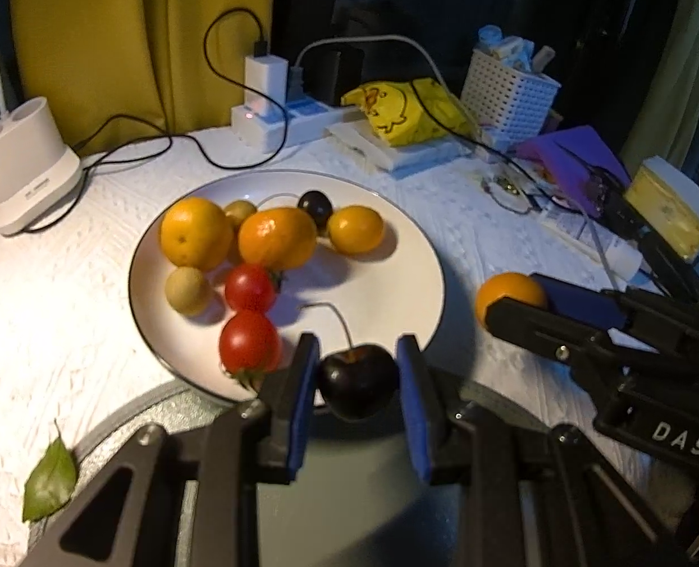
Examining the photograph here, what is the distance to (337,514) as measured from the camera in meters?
0.13

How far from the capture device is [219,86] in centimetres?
29.3

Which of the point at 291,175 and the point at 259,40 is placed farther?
the point at 259,40

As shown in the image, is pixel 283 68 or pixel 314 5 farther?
pixel 314 5

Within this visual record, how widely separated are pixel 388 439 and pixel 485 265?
0.16 m

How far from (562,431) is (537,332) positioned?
0.189ft

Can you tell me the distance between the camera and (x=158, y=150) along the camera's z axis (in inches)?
11.31

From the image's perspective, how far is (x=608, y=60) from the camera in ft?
1.86

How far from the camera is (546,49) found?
31.4cm

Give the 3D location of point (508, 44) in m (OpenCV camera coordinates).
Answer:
(0.193, -0.286, 0.309)

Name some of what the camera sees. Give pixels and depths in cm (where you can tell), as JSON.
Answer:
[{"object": "dark cherry", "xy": [316, 207]}, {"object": "white plate", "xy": [402, 256], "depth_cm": 22.1}, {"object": "green leaf", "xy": [49, 480]}, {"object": "yellow duck bag", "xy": [402, 114], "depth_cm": 29.5}, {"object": "white basket", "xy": [513, 102], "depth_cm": 34.1}]

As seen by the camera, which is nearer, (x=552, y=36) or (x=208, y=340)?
(x=208, y=340)

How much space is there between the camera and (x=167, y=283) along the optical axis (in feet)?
0.54

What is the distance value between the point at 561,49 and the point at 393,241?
0.92m

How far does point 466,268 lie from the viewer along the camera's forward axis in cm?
24.7

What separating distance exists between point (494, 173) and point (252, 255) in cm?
29.9

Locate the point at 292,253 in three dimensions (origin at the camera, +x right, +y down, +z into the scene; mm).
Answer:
(-30, -16, 183)

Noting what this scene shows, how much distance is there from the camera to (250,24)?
24.9 cm
